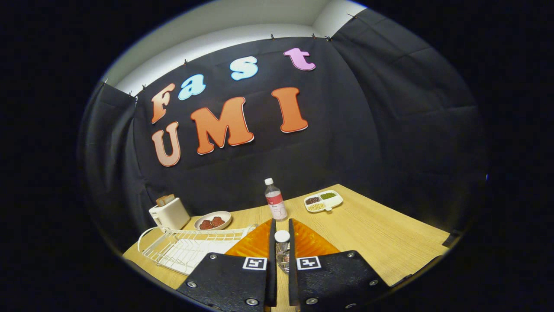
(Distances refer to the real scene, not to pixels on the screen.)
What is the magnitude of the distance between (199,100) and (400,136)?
46.66 inches

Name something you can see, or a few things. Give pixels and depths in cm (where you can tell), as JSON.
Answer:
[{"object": "orange plate", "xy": [303, 245], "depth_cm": 9.1}, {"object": "wooden table", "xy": [381, 242], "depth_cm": 21.8}, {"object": "small white-capped bottle", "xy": [282, 251]}, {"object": "water bottle", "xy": [275, 200]}, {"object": "toaster", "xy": [169, 213], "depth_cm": 45.8}, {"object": "white dish rack", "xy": [190, 249], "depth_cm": 32.1}]

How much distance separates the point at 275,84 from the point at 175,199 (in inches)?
35.96

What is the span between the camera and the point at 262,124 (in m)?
0.720

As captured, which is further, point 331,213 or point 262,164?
point 262,164

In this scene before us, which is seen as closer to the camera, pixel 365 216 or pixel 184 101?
pixel 365 216

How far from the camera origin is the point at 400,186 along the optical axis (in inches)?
24.04

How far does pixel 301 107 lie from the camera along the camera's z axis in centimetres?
72.2

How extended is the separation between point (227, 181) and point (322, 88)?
830 mm

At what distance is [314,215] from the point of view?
479 mm

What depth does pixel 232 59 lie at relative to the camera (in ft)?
2.195

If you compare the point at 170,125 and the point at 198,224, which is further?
the point at 170,125

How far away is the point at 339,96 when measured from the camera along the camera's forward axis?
722 millimetres

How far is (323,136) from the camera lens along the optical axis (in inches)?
29.32

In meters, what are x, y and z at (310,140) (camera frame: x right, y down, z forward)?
(0.158, -0.132, 0.743)

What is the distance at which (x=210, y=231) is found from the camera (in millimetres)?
370

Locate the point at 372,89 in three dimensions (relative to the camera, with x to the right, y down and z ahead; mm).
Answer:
(568, -520, 635)

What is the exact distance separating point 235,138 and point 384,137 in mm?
871
